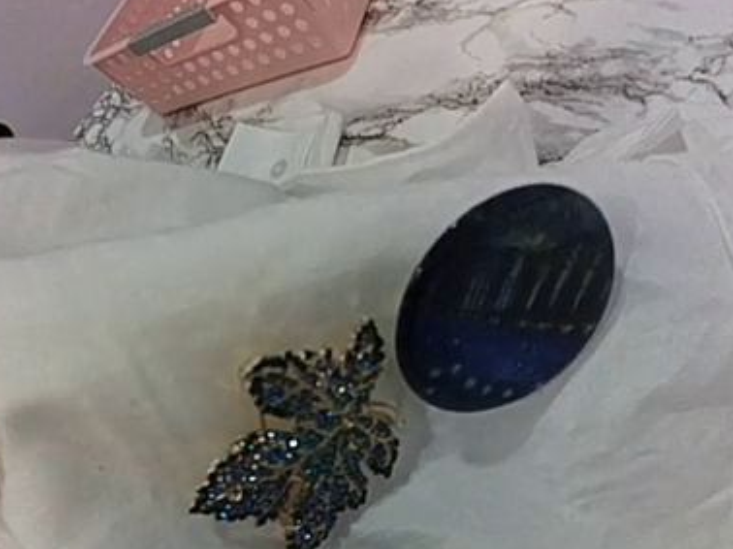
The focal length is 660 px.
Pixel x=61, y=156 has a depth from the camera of 111 mm.
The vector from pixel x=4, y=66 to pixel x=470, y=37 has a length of 482 mm.
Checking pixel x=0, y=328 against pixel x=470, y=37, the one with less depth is pixel x=0, y=328.
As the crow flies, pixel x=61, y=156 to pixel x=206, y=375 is 51 mm.
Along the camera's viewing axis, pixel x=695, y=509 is 181 mm out.
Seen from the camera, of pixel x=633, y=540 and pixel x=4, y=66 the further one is pixel x=4, y=66.
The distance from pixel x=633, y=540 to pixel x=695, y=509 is 22 mm.
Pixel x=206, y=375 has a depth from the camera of 95 mm.
